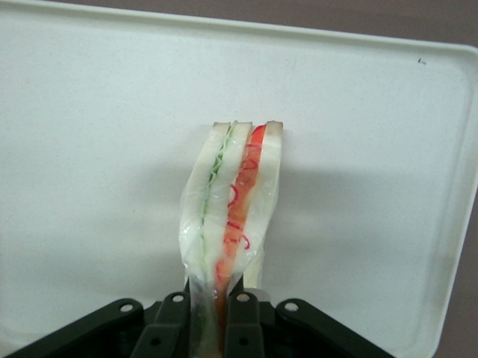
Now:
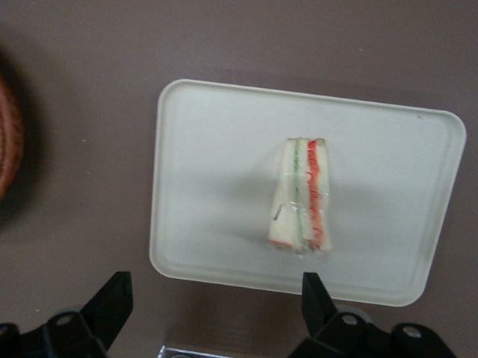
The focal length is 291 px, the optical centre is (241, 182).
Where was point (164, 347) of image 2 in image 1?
out of view
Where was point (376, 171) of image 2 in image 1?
[353, 158]
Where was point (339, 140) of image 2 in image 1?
[287, 107]
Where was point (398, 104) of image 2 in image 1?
[384, 40]
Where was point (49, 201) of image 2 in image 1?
out of view
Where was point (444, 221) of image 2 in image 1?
[464, 234]
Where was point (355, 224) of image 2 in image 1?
[324, 249]
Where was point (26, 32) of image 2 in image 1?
out of view
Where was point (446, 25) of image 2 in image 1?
out of view
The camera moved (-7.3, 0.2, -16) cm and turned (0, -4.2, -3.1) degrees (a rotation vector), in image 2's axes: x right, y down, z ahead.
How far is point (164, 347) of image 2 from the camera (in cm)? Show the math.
Same point in image 1: out of view, so can't triangulate
Depth by eye ≈ 43.9 cm
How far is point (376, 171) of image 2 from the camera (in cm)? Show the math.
Same point in image 1: (353, 158)
Lens distortion: small
With the camera's turn undone = (353, 158) rotated by (0, 4.2, 3.1) degrees = (379, 164)
Disparity in y = 164 − 171 = -7 px, too small to triangulate
Depth by eye ≈ 37.0 cm
